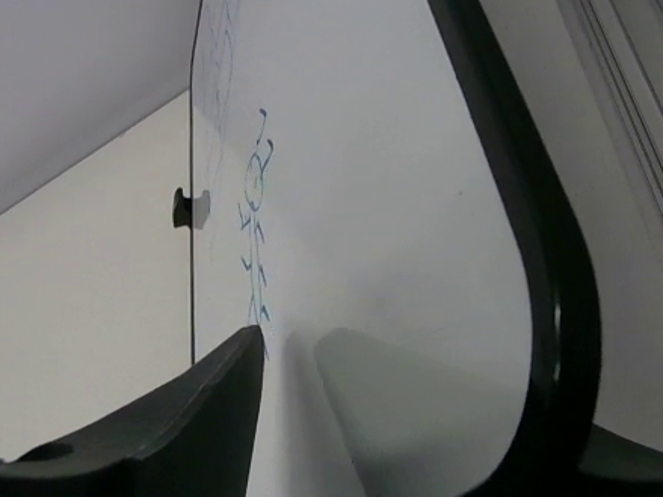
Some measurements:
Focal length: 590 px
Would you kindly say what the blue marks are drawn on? On the whiteboard
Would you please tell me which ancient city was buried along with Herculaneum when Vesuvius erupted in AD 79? Pompeii
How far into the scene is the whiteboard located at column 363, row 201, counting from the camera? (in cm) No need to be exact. 11 cm.
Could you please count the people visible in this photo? There are no people visible in the photo.
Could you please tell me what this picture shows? It shows a tilted close-up of a glossy whiteboard with a thick black edge and some blue pen drawings, with a dark gripper part at the bottom.
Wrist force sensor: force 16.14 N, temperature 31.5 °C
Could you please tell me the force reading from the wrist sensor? 16.14 N
